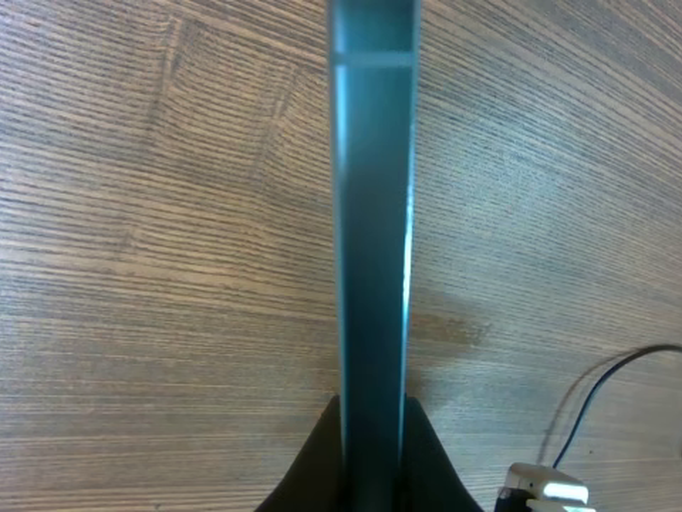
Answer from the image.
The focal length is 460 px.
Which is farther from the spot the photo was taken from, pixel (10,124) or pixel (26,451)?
pixel (26,451)
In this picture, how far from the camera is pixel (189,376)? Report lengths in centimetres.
21.6
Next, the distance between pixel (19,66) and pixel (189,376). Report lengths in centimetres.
13.6
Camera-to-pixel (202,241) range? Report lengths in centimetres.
18.2
